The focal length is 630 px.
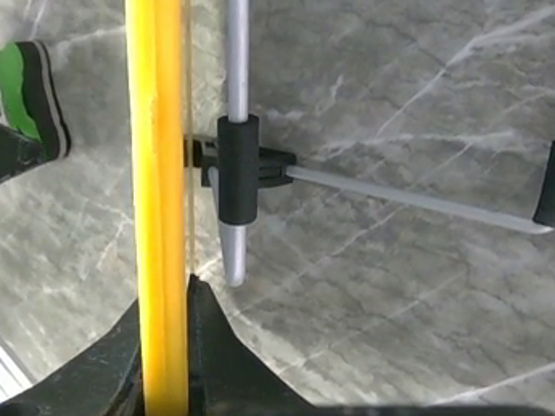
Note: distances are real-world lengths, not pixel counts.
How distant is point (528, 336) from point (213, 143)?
156 millimetres

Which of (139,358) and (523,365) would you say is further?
(523,365)

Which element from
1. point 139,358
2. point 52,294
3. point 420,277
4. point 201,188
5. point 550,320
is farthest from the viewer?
point 52,294

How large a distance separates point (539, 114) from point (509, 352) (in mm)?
87

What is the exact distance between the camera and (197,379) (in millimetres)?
87

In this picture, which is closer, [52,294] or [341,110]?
[341,110]

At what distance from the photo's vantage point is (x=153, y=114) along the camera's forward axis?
75mm

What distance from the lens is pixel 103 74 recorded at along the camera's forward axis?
0.335 meters

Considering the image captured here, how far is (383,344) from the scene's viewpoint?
0.894 ft

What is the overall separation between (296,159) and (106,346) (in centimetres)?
18.5

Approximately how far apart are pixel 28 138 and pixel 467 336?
239mm

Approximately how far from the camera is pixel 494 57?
0.217 m

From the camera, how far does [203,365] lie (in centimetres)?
9.2

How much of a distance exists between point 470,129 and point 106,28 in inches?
7.66

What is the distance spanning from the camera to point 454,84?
22.7cm

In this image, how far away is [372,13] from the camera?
23.8 centimetres

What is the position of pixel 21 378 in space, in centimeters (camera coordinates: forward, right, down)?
(48.7, -20.6, 13.8)

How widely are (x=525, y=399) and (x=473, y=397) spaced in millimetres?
19

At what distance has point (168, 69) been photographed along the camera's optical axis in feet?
0.243

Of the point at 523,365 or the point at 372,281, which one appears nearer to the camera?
the point at 523,365

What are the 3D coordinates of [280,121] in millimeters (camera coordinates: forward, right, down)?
(274, 1, -37)

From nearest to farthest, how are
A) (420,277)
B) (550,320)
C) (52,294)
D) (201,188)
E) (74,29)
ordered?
(550,320), (420,277), (201,188), (74,29), (52,294)

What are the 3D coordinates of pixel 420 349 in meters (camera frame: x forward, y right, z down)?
(0.263, 0.057, 0.057)
